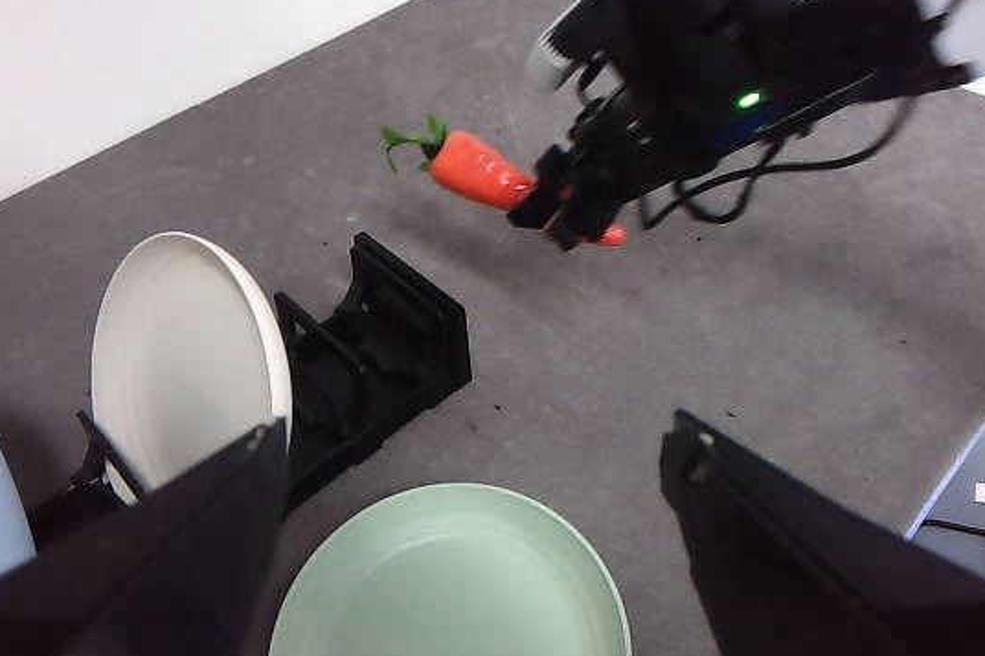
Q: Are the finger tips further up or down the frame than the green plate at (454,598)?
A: Up.
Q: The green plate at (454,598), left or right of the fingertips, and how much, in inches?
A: Left 0.6 in.
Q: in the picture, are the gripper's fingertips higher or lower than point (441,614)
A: Higher.
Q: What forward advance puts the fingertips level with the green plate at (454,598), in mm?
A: 287 mm.
